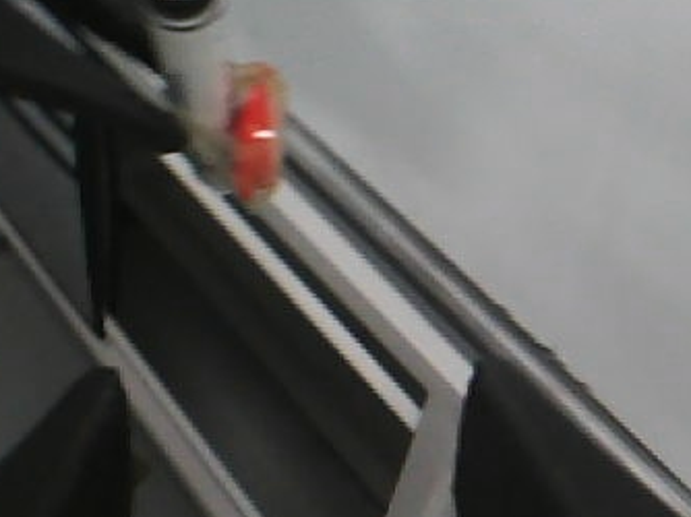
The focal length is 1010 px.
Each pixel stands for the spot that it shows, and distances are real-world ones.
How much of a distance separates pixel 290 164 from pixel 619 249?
0.190 meters

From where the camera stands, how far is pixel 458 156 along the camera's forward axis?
1.143 ft

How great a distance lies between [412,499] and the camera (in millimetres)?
489

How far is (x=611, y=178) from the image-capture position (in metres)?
0.299

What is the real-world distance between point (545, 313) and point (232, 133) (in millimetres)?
164

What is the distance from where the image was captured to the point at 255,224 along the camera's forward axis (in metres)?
0.518

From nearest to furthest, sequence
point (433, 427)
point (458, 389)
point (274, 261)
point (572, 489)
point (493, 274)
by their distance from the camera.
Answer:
point (572, 489)
point (493, 274)
point (458, 389)
point (433, 427)
point (274, 261)

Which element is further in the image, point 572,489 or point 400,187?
point 400,187

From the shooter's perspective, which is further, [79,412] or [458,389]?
[458,389]

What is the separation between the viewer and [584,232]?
318 mm

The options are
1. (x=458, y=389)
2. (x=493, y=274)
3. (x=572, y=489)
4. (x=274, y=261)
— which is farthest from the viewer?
(x=274, y=261)

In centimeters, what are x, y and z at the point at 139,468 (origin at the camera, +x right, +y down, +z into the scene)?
(-23.7, 24.0, 118.6)

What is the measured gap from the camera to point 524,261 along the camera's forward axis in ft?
1.138

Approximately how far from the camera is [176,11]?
6.85 inches

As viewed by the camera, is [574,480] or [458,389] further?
[458,389]

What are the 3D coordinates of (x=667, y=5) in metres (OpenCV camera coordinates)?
(0.081, -0.064, 0.256)

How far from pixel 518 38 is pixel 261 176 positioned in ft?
0.367

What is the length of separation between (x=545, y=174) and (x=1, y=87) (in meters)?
0.174

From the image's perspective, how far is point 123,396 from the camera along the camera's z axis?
10.5 cm

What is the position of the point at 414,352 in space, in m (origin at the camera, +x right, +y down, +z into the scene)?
(0.028, 0.038, 0.422)

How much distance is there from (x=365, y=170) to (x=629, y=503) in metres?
0.317

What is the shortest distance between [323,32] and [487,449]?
29.2cm

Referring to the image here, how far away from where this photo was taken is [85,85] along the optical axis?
216 mm
